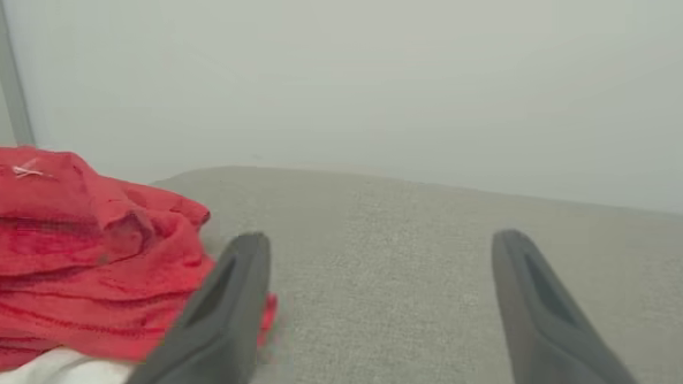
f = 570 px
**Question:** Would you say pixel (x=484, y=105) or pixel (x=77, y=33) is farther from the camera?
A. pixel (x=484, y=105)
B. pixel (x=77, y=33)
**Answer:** B. pixel (x=77, y=33)

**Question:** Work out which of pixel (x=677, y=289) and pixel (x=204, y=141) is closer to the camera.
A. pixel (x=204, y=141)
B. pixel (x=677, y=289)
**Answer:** B. pixel (x=677, y=289)

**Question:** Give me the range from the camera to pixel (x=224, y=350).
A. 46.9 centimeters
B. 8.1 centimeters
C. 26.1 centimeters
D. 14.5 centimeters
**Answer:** B. 8.1 centimeters

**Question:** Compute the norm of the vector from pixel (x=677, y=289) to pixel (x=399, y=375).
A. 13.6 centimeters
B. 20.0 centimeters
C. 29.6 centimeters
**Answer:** B. 20.0 centimeters

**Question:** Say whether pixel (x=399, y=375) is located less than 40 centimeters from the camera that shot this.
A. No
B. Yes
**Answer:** B. Yes

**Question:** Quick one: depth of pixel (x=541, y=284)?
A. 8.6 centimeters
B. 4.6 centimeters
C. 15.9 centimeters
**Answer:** A. 8.6 centimeters

